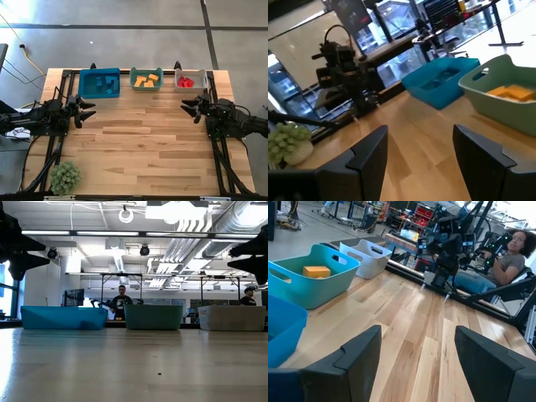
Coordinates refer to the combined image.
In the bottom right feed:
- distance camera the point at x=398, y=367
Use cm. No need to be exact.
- Approx. 32 centimetres
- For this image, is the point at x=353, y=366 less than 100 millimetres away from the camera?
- Yes
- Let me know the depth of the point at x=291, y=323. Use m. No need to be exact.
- Approx. 0.27 metres
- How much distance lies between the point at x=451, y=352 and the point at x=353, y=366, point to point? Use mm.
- Approx. 389 millimetres
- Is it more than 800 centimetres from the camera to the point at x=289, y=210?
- No
